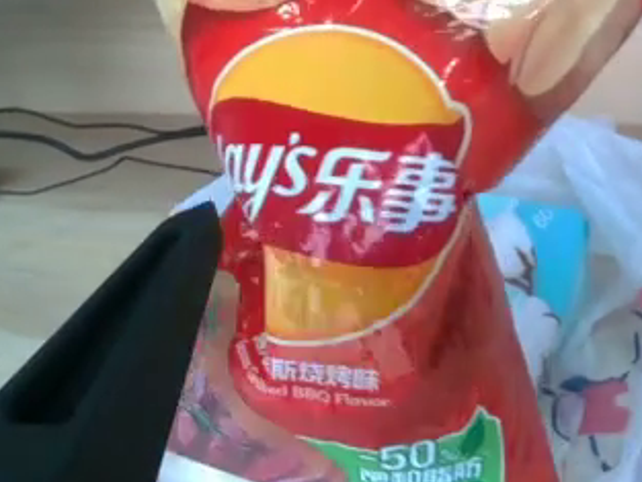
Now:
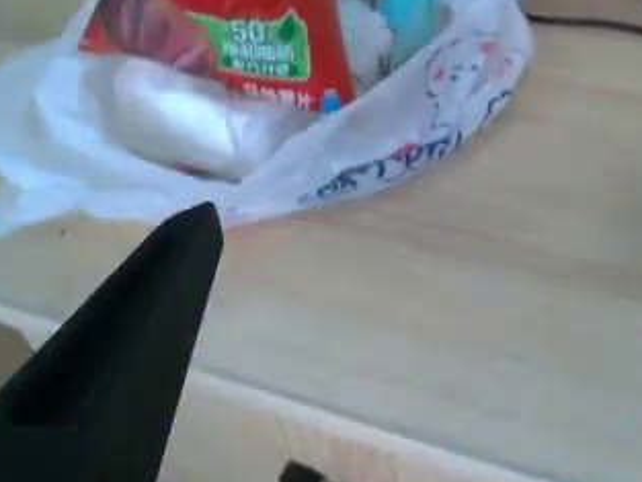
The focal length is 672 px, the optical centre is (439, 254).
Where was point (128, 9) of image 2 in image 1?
[192, 410]
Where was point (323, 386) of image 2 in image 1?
out of view
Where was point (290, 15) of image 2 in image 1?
[477, 419]
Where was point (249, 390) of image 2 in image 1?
out of view
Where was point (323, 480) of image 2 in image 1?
out of view
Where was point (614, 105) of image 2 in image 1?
out of view
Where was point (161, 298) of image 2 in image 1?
on the gripper
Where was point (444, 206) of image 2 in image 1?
out of view
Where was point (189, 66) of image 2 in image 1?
out of view
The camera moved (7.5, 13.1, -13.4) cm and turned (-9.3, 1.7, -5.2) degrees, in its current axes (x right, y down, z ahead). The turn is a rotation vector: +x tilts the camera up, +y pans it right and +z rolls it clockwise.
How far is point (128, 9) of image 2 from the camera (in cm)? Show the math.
In image 1: (192, 410)
Lens distortion: small
Without the rotation = (192, 410) rotated by (9.3, -1.7, 5.2) degrees = (167, 276)
Disparity in y = 276 - 9 = 267 px
Pixels from centre = 276 - 254 = 22 px
Depth = (focal length · move down - pixels from centre · move ahead) / disparity = (672 · 13.1 - 22 · (-13.4)) / 267 = (8803.2 - (-294.8)) / 267 = 9098 / 267 = 34.1 cm
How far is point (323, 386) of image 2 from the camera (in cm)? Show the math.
In image 1: out of view, so can't triangulate
Depth by eye ≈ 30.3 cm
